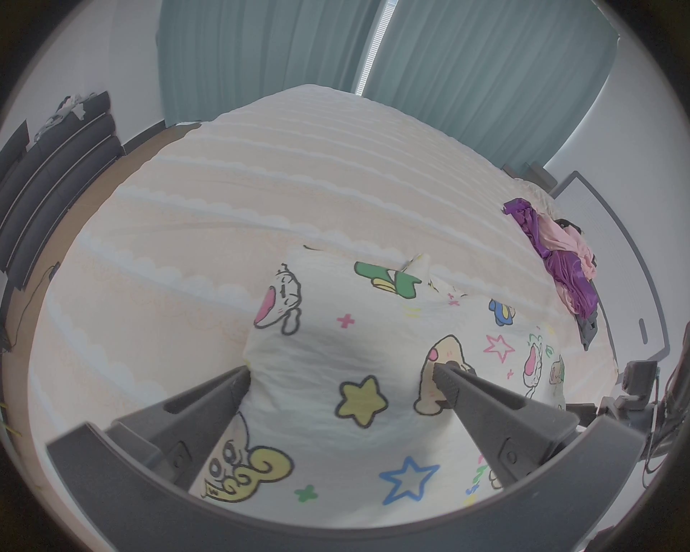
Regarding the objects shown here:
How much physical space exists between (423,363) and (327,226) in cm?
13.6

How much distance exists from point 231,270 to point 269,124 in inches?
12.97

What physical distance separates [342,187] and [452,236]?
0.516 feet

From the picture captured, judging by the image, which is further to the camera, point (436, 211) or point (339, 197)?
point (436, 211)

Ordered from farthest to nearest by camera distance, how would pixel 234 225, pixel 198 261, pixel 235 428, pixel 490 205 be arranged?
pixel 490 205
pixel 234 225
pixel 198 261
pixel 235 428

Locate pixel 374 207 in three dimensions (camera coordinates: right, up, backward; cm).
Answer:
(3.5, 8.0, -20.7)

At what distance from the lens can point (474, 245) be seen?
23.4 cm

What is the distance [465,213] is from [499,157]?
176.4 centimetres

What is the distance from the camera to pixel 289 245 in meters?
0.15

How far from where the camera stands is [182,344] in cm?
8.9

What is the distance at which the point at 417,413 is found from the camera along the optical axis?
0.07m

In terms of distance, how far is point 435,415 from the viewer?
2.88 inches

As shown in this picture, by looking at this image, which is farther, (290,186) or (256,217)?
(290,186)

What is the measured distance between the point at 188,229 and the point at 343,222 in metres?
0.14

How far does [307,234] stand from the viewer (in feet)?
0.52

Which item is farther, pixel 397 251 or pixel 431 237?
pixel 431 237

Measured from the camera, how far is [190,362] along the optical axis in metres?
0.09

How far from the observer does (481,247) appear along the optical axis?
239mm

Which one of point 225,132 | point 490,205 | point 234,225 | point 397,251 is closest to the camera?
point 234,225

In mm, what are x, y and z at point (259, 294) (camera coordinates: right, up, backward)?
(-58, -13, -121)

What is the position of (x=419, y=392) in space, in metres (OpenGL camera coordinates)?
(0.037, -0.058, -0.080)

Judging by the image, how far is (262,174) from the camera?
18.9 cm

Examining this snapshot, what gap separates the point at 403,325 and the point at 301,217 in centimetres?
13.0
